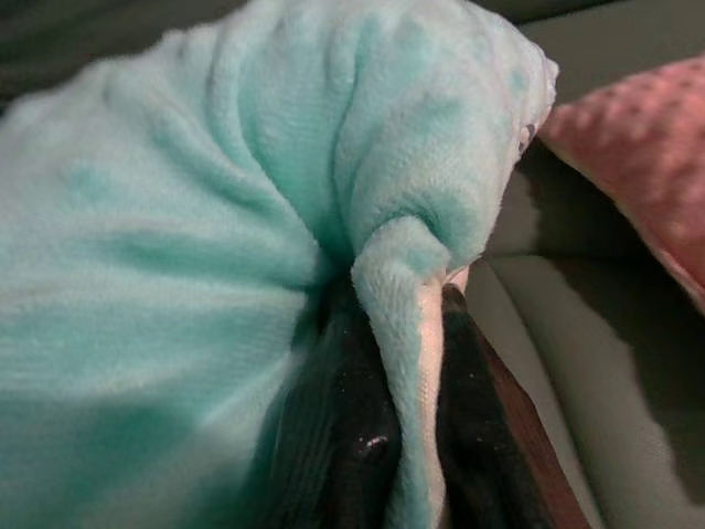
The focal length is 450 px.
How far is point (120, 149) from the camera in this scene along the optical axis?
87 mm

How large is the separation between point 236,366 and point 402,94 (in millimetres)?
58

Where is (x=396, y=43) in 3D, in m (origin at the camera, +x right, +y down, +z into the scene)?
(0.009, -0.045, 0.091)

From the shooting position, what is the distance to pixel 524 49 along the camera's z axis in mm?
126

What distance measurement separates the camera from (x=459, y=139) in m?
0.076

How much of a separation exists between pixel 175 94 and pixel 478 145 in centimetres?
6.5

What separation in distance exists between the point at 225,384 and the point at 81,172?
46mm

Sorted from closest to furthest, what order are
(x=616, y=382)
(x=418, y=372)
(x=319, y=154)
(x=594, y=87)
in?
(x=418, y=372)
(x=319, y=154)
(x=616, y=382)
(x=594, y=87)

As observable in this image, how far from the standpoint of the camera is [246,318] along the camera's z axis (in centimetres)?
8.2

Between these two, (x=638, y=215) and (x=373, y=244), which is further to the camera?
(x=638, y=215)

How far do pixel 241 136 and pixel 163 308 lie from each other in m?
0.039

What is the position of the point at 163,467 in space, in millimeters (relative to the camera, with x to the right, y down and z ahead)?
(-29, 31, 69)

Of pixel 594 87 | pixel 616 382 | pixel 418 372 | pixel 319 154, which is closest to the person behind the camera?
pixel 418 372

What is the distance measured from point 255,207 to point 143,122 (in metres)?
0.030

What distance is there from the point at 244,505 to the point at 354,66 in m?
0.083

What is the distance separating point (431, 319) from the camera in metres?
0.064

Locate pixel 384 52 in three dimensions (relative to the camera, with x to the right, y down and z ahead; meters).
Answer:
(0.007, -0.043, 0.090)

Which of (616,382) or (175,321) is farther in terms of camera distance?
(616,382)

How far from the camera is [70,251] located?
0.237ft

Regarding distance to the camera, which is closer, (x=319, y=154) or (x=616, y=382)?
(x=319, y=154)

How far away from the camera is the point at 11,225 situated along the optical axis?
73 millimetres

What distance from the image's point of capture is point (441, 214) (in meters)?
0.071

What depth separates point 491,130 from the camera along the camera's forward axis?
0.270 ft
